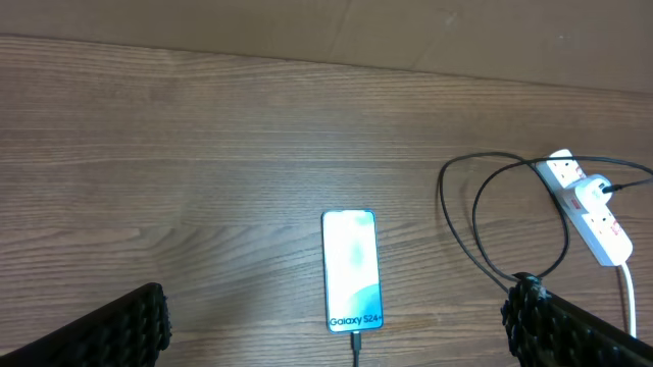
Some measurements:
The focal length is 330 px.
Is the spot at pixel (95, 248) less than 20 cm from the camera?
no
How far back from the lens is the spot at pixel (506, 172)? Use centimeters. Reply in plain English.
The distance from the camera to the spot at pixel (506, 172) is 55.5 cm.
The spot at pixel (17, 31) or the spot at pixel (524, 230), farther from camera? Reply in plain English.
Given the spot at pixel (17, 31) and the spot at pixel (524, 230), the farther one from the lens is the spot at pixel (524, 230).
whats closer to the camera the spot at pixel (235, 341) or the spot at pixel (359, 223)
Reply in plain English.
The nearer to the camera, of the spot at pixel (235, 341) and the spot at pixel (359, 223), is the spot at pixel (235, 341).
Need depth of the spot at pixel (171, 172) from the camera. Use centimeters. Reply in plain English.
From where the picture was taken, the spot at pixel (171, 172) is about 42.9 cm away.
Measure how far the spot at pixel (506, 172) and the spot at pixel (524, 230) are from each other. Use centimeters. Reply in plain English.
Going straight from the spot at pixel (506, 172) to the spot at pixel (524, 230) covers 9.9 cm.
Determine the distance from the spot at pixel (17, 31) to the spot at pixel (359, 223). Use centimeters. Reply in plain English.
Measured point to point, the spot at pixel (17, 31) and the spot at pixel (359, 223) are 50.6 cm apart.
